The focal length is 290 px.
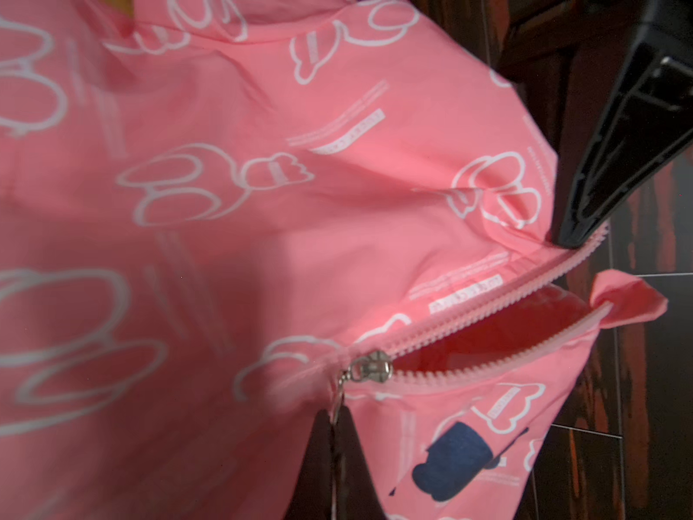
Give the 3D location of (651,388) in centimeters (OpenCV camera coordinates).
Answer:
(40.6, 16.1, 43.2)

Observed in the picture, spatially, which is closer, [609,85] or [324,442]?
[324,442]

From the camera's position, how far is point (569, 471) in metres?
0.501

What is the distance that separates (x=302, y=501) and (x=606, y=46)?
6.48 inches

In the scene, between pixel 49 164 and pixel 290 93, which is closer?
pixel 49 164

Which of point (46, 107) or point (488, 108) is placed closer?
point (46, 107)

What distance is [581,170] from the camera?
126mm

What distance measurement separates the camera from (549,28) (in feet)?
0.415

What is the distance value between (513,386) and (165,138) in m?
0.179

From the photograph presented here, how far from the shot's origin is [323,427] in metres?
0.083

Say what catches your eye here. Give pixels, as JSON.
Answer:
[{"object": "slider", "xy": [371, 367]}]

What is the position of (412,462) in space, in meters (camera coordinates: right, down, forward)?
(0.026, 0.078, 0.123)

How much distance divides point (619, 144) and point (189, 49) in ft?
0.584

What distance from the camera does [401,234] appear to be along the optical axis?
0.113 m

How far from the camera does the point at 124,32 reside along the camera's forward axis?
0.364 feet

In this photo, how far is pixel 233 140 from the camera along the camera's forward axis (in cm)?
11.6

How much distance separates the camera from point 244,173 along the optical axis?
11.5 centimetres

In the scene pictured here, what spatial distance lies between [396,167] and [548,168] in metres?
0.061
